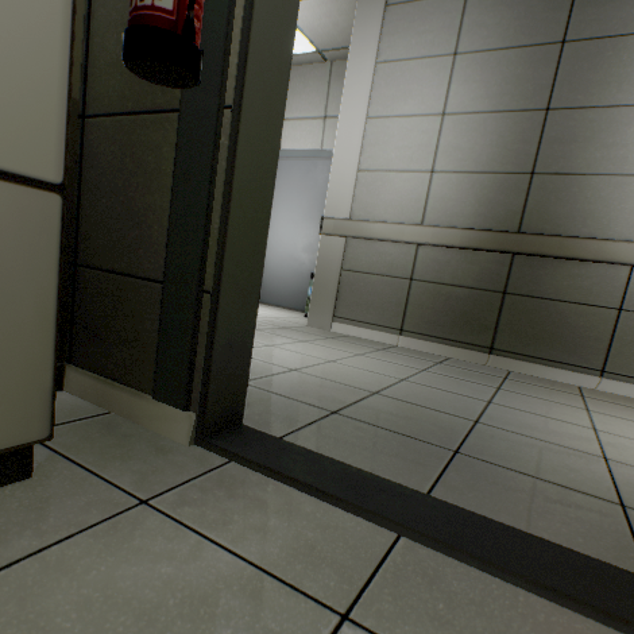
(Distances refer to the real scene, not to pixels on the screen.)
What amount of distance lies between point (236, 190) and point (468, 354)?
3235mm

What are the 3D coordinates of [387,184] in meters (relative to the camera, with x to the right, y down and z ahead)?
(0.66, -1.25, 4.30)

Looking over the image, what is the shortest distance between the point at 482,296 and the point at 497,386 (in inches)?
45.7

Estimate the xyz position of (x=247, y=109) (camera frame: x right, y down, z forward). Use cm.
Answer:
(-19, -54, 119)

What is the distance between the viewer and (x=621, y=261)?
3.43 metres

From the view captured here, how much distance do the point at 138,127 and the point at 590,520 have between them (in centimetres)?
175

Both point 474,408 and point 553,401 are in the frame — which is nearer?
point 474,408

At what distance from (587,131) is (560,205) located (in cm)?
56

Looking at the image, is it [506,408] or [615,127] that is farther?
[615,127]

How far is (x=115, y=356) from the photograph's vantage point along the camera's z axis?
1.41 metres

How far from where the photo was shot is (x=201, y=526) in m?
0.87

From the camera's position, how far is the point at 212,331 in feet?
4.01

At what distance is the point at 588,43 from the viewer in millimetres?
3587

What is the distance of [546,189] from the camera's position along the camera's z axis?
3.70 metres

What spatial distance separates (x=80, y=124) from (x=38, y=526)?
4.22ft

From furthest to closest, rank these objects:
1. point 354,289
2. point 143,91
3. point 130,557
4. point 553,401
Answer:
point 354,289 → point 553,401 → point 143,91 → point 130,557

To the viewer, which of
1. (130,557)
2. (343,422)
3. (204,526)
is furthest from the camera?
(343,422)

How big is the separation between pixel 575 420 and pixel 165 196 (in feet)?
7.64

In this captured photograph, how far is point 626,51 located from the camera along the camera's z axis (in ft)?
11.4

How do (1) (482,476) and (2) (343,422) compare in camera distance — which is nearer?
(1) (482,476)

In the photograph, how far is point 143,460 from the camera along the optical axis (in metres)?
1.11

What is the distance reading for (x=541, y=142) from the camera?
372 centimetres

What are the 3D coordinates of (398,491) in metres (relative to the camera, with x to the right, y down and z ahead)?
(0.21, 0.47, 1.13)
